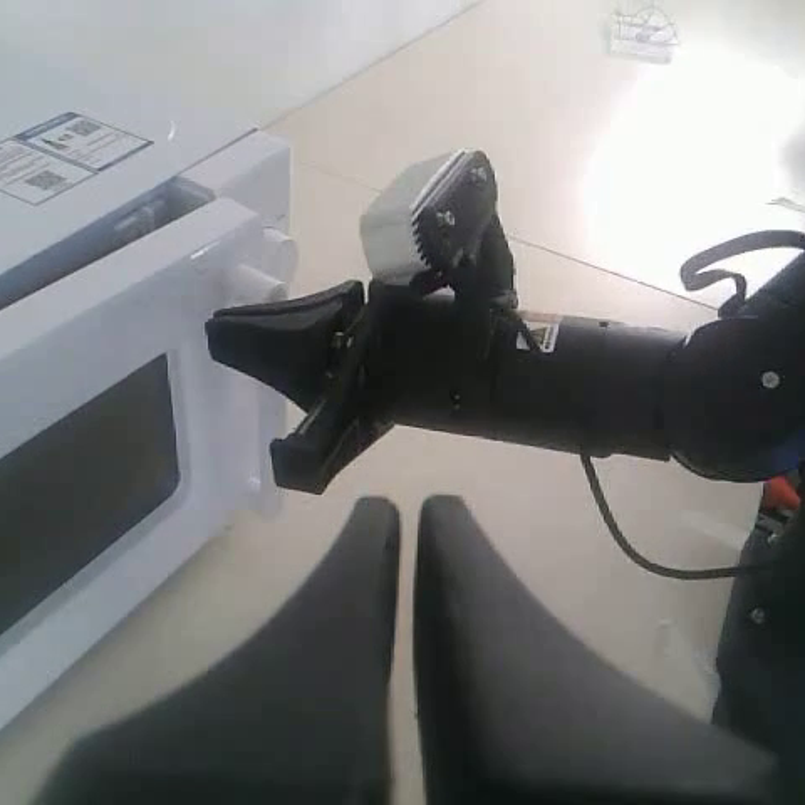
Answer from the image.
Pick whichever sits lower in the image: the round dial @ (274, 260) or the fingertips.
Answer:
the fingertips
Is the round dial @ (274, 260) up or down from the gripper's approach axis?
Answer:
down
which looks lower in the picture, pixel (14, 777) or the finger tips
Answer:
pixel (14, 777)
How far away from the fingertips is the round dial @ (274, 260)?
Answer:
~41.6 centimetres
